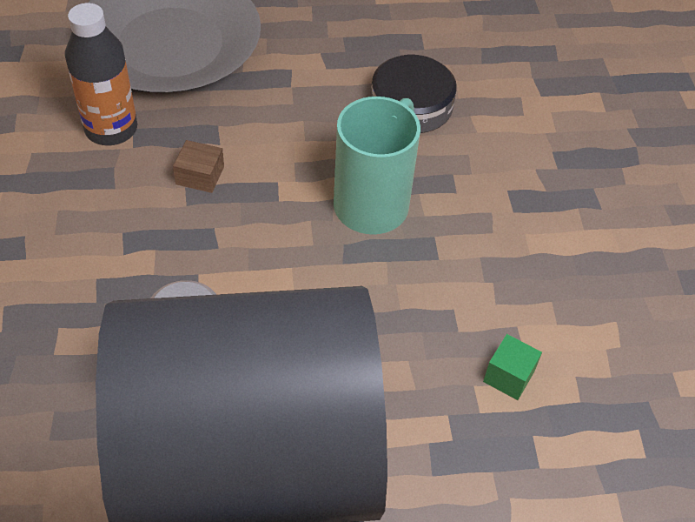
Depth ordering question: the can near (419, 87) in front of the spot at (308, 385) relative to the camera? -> no
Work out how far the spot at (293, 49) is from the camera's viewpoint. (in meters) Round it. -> 1.03 m
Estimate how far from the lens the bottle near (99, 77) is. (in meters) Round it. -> 0.86 m
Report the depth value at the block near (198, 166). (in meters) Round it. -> 0.89 m
